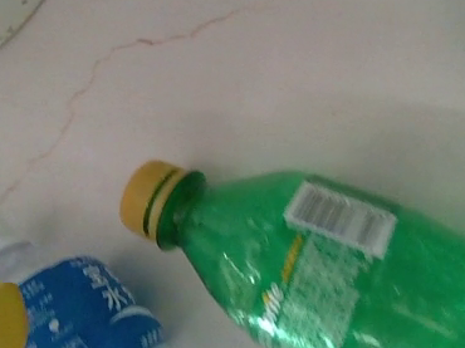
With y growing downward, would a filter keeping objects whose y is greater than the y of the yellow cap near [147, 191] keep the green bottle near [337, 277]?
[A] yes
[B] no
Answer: [A] yes
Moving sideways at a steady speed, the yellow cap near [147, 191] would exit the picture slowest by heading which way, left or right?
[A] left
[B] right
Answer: [B] right
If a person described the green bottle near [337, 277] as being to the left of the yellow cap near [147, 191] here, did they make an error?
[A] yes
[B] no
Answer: [A] yes
